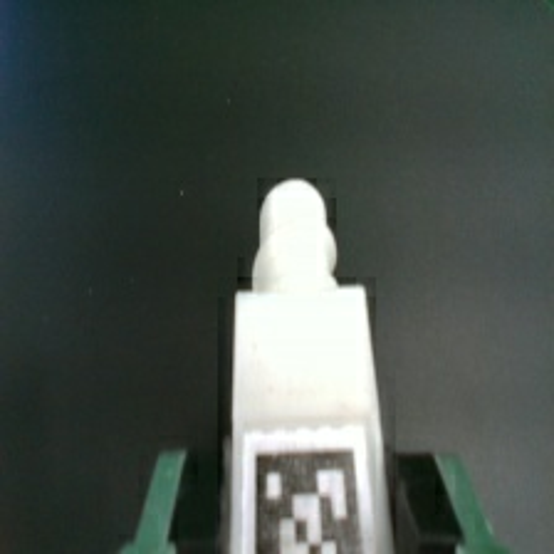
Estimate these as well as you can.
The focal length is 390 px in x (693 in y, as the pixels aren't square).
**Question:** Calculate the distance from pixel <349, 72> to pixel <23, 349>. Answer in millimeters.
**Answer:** about 134 millimeters

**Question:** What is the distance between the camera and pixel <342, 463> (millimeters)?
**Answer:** about 68 millimeters

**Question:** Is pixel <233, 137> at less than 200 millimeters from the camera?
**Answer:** yes

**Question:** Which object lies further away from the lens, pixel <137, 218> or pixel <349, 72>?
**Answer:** pixel <349, 72>

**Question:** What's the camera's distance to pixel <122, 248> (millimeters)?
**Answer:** about 134 millimeters

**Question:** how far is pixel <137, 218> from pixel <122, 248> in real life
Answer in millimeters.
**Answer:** about 8 millimeters

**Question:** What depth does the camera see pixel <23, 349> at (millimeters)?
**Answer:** about 121 millimeters

